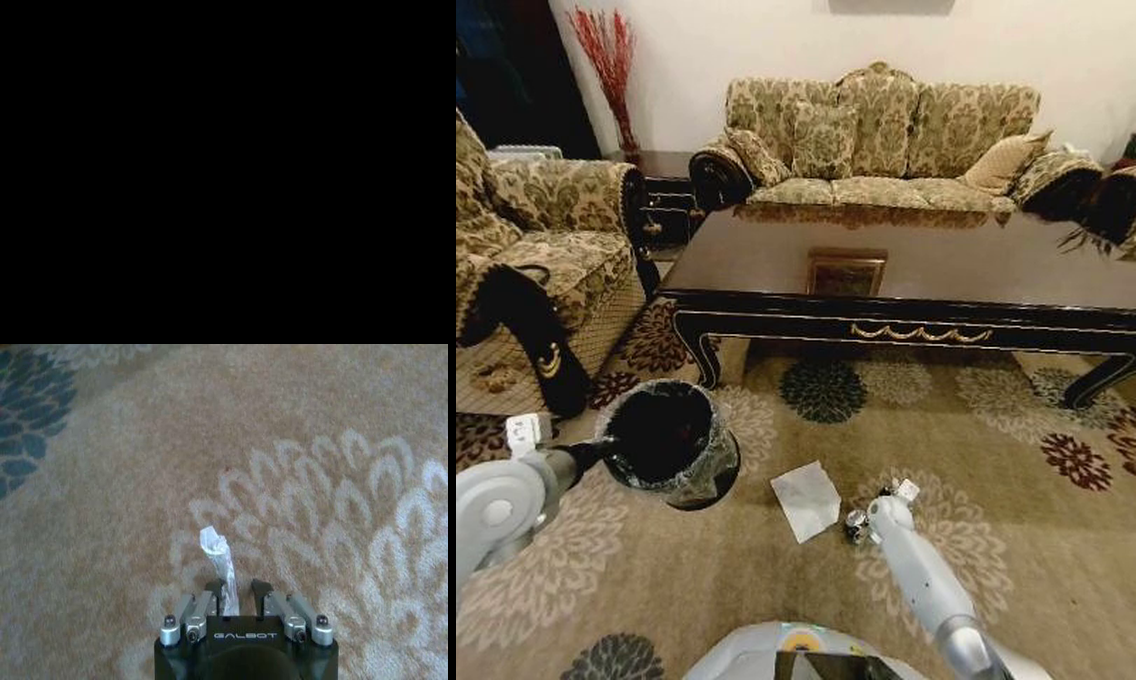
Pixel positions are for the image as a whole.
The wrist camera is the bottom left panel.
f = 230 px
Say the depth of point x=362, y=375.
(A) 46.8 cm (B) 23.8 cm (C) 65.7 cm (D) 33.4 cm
D
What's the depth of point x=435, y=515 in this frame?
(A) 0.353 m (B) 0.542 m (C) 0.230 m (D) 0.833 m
C
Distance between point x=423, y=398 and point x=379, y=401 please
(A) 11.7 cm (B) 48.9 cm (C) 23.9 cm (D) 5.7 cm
D
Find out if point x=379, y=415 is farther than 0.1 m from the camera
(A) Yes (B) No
A
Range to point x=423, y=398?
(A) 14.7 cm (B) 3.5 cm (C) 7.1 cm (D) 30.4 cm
D
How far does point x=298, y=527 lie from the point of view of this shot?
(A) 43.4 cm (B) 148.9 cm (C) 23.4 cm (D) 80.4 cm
C
